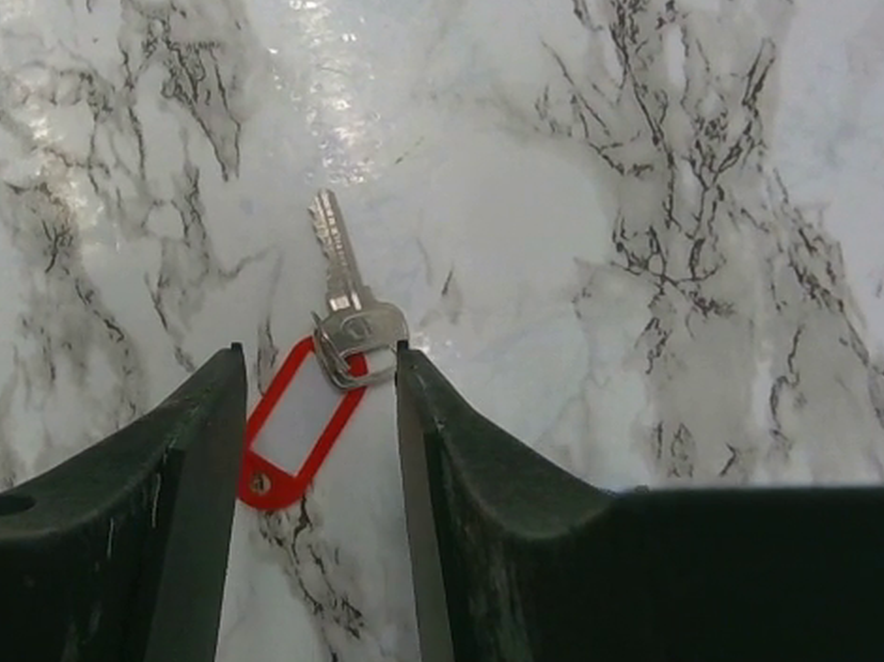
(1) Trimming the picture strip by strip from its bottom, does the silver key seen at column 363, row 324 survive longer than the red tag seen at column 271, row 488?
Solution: yes
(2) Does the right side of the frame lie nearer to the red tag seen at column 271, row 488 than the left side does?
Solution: no
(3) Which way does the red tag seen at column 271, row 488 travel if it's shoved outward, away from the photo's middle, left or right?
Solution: left
